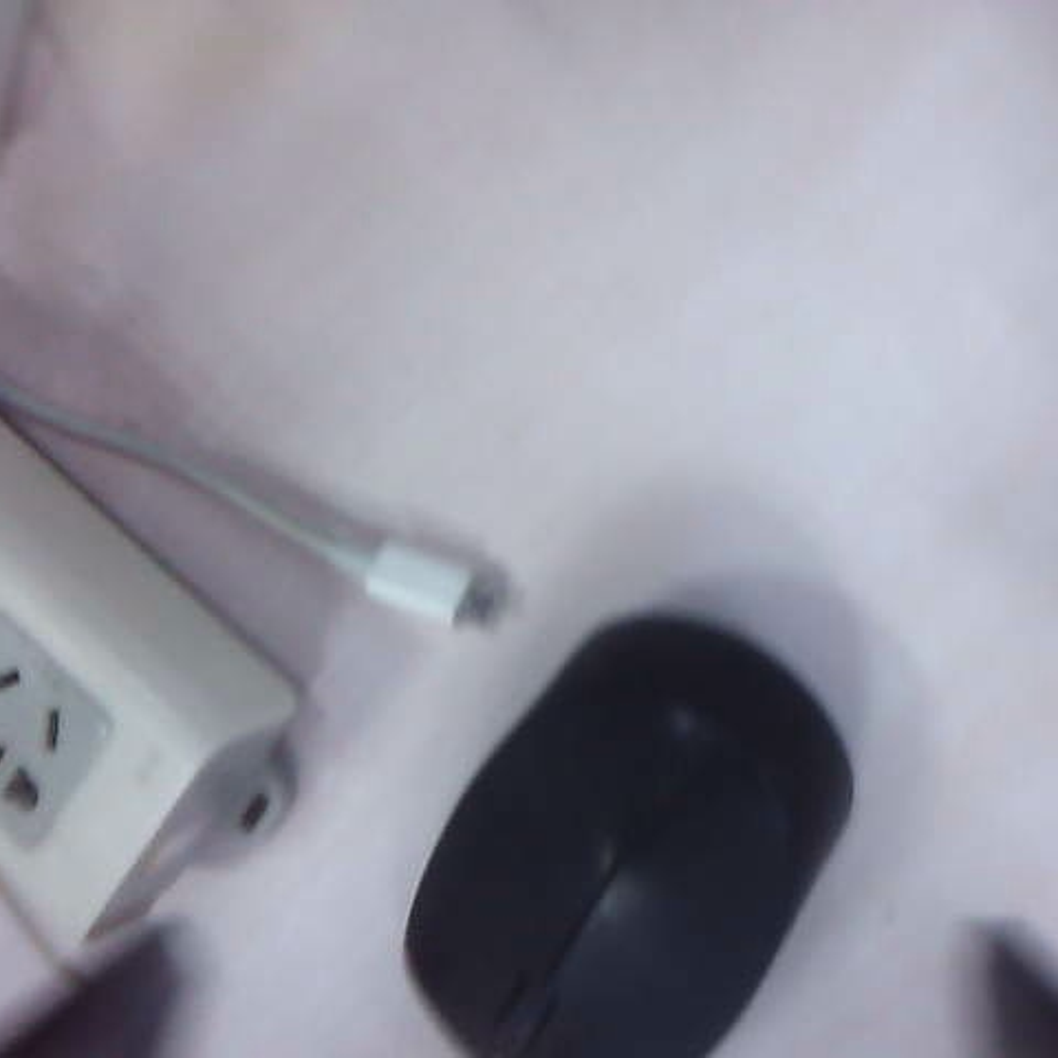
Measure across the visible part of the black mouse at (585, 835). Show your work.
Real size ≈ 5.9 cm
Opposite edges: (477, 776), (782, 943)
Size in the image = sqrt((782 - 477)^2 + (943 - 776)^2) = 348 px
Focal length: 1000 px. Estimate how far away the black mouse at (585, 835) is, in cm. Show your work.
Depth = focal length * real size / size in the image = 1000 * 5.9 / 348 = 17.0 cm
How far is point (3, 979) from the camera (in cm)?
24.3
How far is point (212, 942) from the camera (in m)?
0.23
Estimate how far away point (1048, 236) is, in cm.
17.5
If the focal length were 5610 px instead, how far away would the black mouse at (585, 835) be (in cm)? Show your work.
Depth = focal length * real size / size in the image = 5610 * 5.9 / 348 = 95.1 cm
